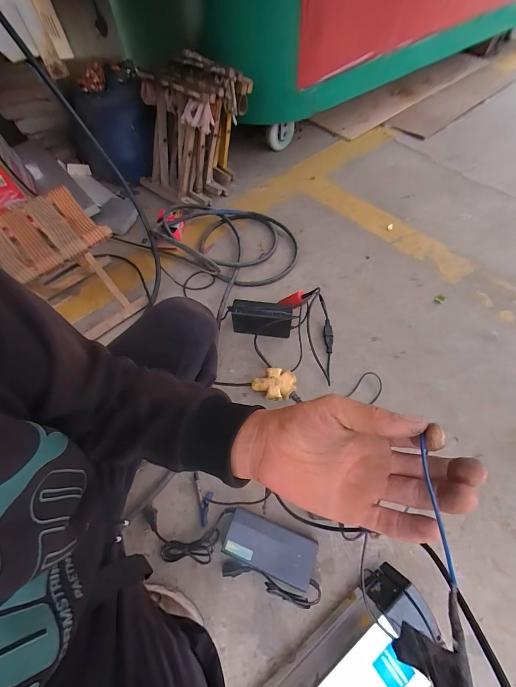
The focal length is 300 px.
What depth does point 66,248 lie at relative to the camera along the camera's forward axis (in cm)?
68.0

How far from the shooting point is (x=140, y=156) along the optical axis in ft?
3.777

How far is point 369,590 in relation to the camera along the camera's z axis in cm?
55.5

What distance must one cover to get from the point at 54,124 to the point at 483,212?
1648 millimetres

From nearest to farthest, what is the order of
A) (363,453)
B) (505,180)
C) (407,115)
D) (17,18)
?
(363,453), (17,18), (505,180), (407,115)

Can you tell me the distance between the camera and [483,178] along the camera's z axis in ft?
4.143

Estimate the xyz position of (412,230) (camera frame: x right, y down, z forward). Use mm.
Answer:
(565, -414, 1100)

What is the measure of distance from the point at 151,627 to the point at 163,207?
1219mm

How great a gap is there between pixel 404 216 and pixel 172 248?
87.1cm

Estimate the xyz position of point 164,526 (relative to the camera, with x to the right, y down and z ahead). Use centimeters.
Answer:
(-20.5, 40.2, 65.8)

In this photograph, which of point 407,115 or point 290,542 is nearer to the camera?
point 290,542

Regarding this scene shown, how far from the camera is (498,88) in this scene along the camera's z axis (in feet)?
5.470

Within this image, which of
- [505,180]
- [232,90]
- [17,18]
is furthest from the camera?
[505,180]

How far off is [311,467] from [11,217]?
3.095 ft

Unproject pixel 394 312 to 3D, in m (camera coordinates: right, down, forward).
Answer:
(0.416, -0.096, 0.918)

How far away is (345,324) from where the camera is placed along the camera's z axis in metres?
0.911

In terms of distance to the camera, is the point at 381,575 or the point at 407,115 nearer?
the point at 381,575

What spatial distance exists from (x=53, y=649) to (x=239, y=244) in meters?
1.007

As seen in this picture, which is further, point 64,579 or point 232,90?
point 232,90

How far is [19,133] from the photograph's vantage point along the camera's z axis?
118.0 centimetres

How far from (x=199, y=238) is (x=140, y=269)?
0.964 ft

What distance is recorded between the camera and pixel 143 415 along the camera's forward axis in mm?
288

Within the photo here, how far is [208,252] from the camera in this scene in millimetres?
1072
